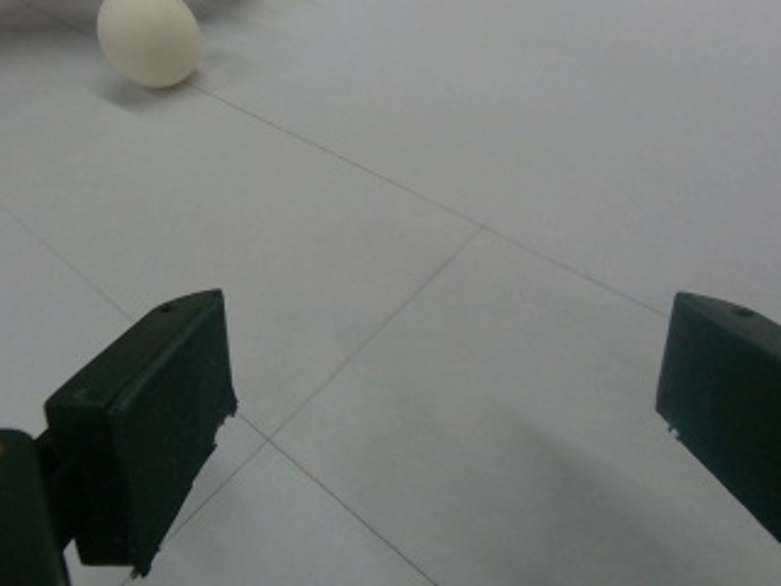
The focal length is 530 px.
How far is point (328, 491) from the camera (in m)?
0.118
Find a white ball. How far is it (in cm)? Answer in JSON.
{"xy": [150, 35], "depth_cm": 20.9}
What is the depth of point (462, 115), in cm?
21.2
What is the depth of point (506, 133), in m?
0.203
